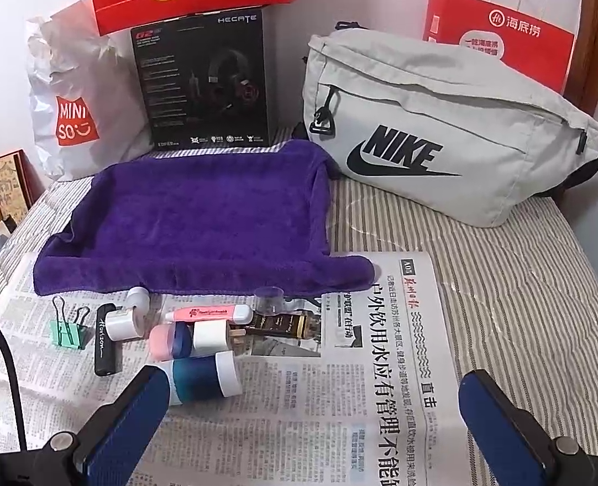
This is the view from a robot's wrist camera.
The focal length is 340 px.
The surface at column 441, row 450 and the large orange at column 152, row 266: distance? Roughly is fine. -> There isn't a large orange in this view.
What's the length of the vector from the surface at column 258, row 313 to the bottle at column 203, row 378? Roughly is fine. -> 9 centimetres
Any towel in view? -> Yes
